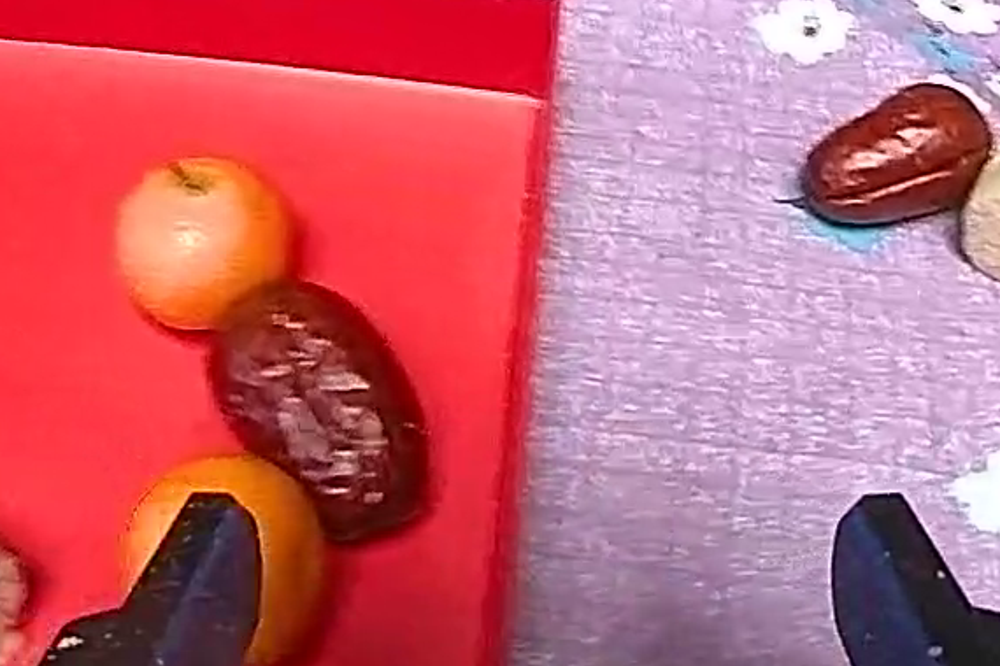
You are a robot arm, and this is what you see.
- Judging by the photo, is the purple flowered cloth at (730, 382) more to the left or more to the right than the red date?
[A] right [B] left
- [B]
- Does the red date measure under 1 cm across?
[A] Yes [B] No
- [B]
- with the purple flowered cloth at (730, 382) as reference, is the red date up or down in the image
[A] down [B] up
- [B]
